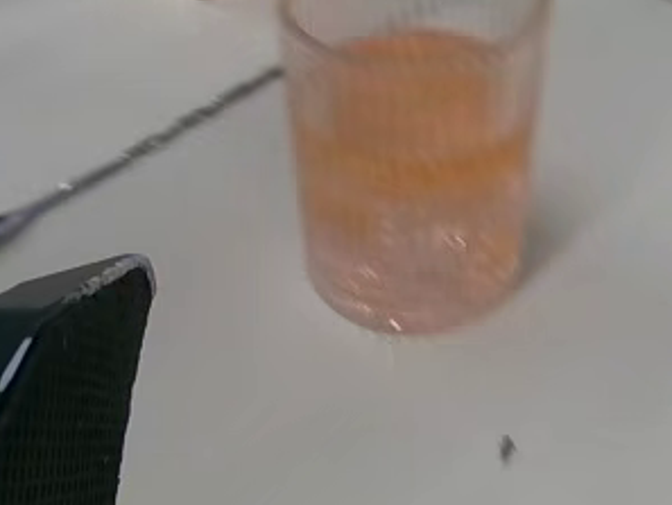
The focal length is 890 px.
Judging by eye, the surface at column 204, row 143 is 330 mm from the camera.
The surface at column 193, row 41 and the surface at column 494, row 467 are 234 mm apart.
The surface at column 130, row 377 sits 96 mm from the camera.
Seen from the camera, the surface at column 193, row 41 lies at a depth of 382 mm.
From the surface at column 528, row 80 to the surface at column 505, row 313 it is 78 mm.
The distance between the lens and the surface at column 494, row 467 is 231 mm.
The distance between the lens and the surface at column 505, row 313 is 268 mm.
The distance separating the surface at column 130, row 377 and the surface at column 141, row 279 is roughly 11 mm.
